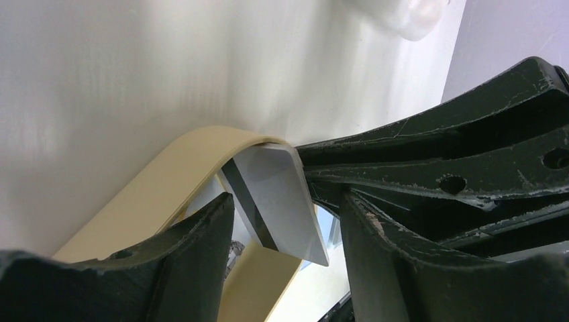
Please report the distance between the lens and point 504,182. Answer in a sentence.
The camera depth at point 504,182 is 105 mm.
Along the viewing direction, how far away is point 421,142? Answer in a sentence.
In this image, the depth of point 421,142 is roughly 137 mm.
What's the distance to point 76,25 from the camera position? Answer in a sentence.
The distance between the camera and point 76,25 comes out to 99 mm.
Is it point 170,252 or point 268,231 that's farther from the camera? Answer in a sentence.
Checking point 170,252 against point 268,231, the farther from the camera turns out to be point 268,231.
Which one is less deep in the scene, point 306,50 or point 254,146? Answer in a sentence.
Checking point 306,50 against point 254,146, the one with less depth is point 254,146.
